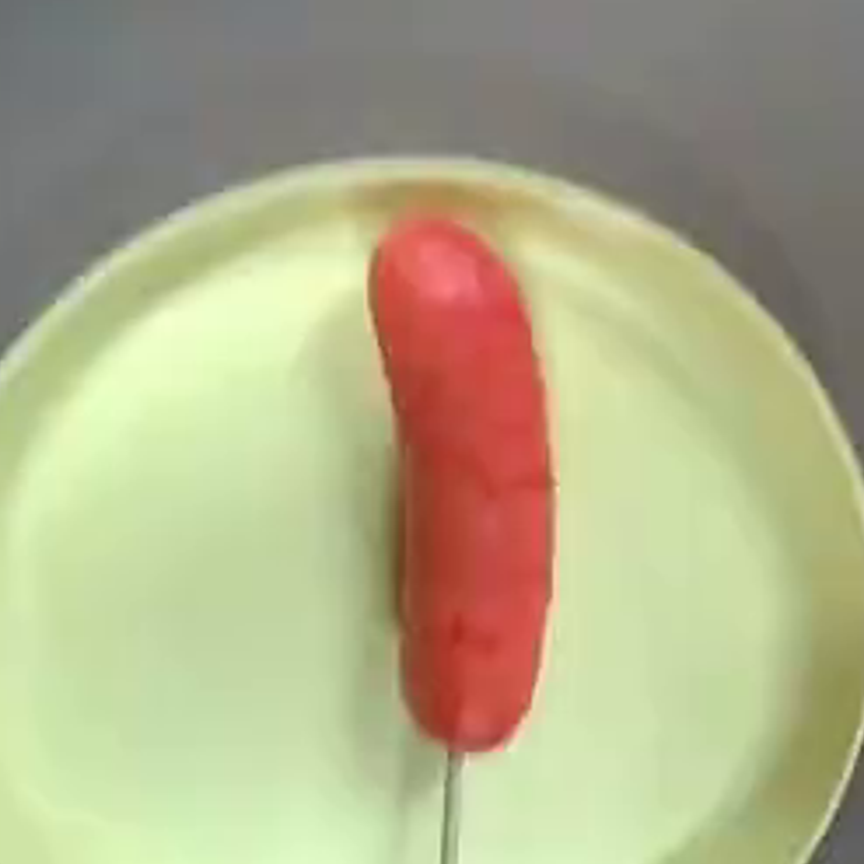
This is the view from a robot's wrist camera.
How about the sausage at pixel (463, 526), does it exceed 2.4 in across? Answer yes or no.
no
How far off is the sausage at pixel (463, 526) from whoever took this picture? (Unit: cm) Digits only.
23.9
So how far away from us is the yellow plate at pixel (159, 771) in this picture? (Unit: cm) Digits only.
27.2
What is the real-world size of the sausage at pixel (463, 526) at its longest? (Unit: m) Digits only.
0.097
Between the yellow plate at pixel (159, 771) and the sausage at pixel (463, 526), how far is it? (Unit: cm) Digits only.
8.4
